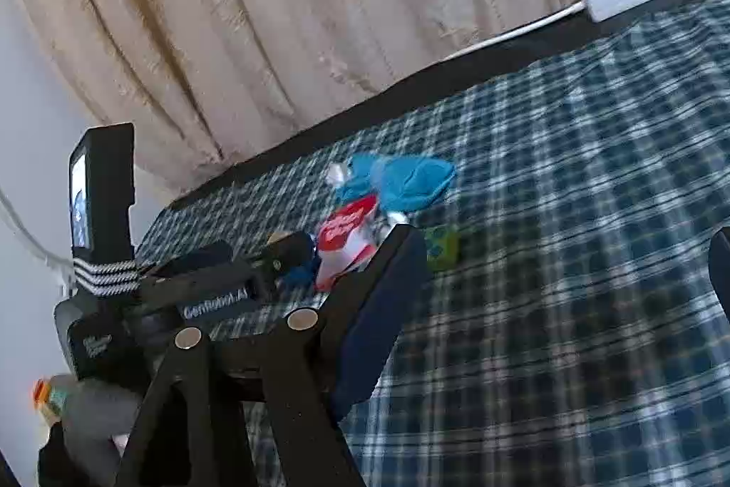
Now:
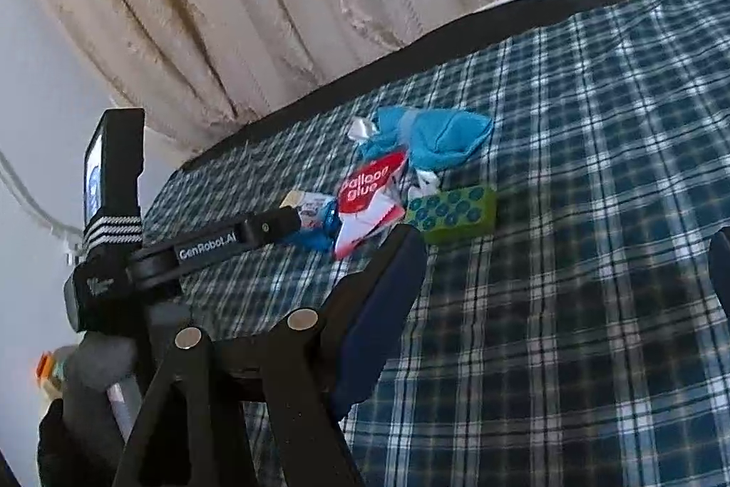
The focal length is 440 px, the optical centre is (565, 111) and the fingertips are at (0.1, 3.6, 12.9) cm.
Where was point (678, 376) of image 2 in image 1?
[609, 391]
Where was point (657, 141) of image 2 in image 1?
[601, 182]
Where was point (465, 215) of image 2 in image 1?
[430, 251]
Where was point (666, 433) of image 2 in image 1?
[601, 440]
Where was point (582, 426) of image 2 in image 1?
[529, 433]
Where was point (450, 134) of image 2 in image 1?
[416, 179]
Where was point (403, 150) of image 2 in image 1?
[375, 194]
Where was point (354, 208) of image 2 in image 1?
[332, 246]
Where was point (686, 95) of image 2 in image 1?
[629, 138]
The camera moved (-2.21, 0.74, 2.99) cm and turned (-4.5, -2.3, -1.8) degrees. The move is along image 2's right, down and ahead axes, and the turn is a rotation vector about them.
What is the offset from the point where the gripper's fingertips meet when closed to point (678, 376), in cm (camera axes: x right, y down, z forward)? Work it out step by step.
Same point in image 1: (609, 391)
Lens distortion: too large to triangulate
Depth by eye: about 15.3 cm
Right of the camera: about 4.6 cm
Down from the camera: about 10.9 cm
From the fingertips = (right, down, depth) - fingertips = (4.6, 10.9, 15.3) - (0.1, 3.6, 12.9) = (4.5, 7.3, 2.4) cm
Between the fingers? no
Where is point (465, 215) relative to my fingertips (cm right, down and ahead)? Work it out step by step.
Same point in image 1: (430, 251)
Lens distortion: too large to triangulate
Depth by eye: about 25.2 cm
Right of the camera: about -5.9 cm
Down from the camera: about 6.2 cm
From the fingertips = (right, down, depth) - fingertips = (-5.9, 6.2, 25.2) - (0.1, 3.6, 12.9) = (-6.0, 2.6, 12.3) cm
Between the fingers? no
